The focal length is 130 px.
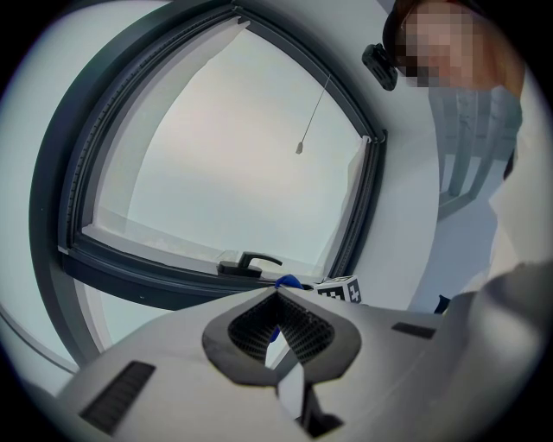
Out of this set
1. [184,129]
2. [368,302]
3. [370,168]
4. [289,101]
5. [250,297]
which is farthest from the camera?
[370,168]

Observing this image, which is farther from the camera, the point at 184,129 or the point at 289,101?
the point at 289,101

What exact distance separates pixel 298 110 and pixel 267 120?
0.414 feet

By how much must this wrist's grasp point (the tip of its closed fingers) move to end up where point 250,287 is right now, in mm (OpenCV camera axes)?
(-71, 112, 194)

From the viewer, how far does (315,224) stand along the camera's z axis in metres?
0.45

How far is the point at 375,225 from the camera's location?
1.538 feet

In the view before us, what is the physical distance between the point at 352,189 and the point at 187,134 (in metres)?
0.60

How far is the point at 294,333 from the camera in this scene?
7.9 cm

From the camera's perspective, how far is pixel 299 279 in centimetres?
43.6

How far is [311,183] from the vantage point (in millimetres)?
408

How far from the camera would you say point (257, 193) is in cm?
32.9

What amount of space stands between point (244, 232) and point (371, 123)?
0.70 m

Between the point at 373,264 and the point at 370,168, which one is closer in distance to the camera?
the point at 373,264

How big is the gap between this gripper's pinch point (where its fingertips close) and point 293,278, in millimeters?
243

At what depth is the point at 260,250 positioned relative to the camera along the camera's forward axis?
1.203ft

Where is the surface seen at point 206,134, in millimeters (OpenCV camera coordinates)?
(-154, -199, 240)

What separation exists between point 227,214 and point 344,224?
0.46m

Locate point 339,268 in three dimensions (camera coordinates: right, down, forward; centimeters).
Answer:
(26.1, 19.1, 48.5)

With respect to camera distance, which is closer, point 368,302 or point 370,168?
point 368,302

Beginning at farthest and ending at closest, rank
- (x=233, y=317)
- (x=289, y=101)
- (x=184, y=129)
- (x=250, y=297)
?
(x=289, y=101) > (x=184, y=129) > (x=250, y=297) > (x=233, y=317)

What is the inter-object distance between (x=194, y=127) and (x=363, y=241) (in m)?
0.67

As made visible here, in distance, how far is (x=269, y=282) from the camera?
33.9 centimetres

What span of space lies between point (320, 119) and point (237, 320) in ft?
1.82

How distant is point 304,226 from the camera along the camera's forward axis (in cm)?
42.9

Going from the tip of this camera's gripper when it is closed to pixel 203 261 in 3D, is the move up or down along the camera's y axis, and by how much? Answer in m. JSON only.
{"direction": "down", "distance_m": 0.042}

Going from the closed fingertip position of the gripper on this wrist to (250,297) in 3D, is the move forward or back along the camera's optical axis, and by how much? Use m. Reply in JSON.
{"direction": "back", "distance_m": 0.019}

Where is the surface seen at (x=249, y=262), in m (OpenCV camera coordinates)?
(-0.066, 0.101, 0.320)
